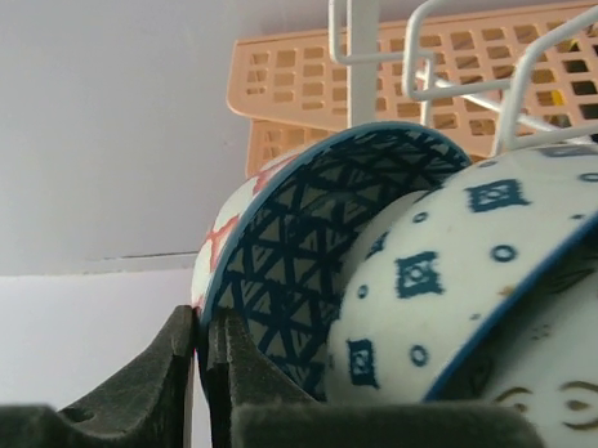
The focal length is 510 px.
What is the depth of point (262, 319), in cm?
17.7
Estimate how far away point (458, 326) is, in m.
0.092
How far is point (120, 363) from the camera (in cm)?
63.6
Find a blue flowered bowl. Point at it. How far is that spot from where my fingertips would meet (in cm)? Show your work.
Where the fingertips would meet: at (206, 317), depth ≈ 14.9 cm
Blue flowered bowl: at (474, 242), depth ≈ 9.9 cm
Ahead = object depth - fingertip depth = 9.9 - 14.9 = -5.0 cm
Right of the fingertips ≈ 5.5 cm
Down from the fingertips ≈ -2.1 cm
Straight-line distance = √(ahead² + right² + down²) = √((-5.0)² + 5.5² + (-2.1)²) = 7.7 cm
